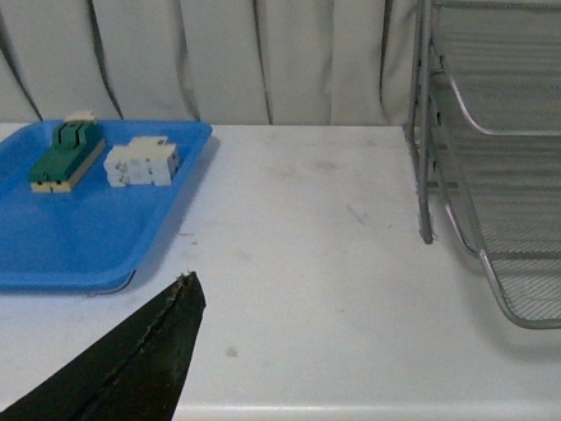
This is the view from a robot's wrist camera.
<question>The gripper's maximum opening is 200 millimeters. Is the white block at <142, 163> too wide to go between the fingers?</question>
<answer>no</answer>
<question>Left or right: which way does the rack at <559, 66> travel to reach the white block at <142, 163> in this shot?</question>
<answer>left</answer>
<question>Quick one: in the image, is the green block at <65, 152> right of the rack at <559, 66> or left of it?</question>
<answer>left</answer>
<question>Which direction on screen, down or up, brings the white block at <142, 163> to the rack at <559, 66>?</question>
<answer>up</answer>
